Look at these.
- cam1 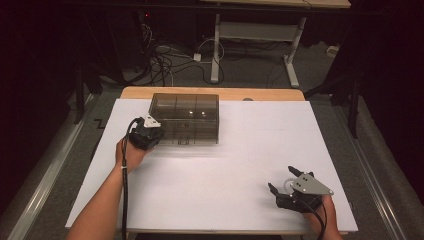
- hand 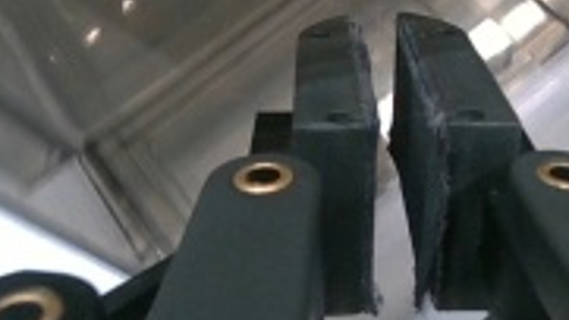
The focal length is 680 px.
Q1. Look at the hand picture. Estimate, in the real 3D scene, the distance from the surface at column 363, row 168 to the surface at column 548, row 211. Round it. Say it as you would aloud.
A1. one inch

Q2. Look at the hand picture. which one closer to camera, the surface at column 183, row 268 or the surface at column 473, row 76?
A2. the surface at column 183, row 268

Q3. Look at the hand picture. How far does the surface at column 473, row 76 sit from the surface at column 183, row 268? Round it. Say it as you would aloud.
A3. two inches

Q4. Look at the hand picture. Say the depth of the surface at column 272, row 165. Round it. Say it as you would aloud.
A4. three inches

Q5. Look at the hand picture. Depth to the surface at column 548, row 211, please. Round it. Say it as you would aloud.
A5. three inches

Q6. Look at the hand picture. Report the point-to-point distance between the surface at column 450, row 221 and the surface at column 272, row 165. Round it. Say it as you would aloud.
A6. one inch

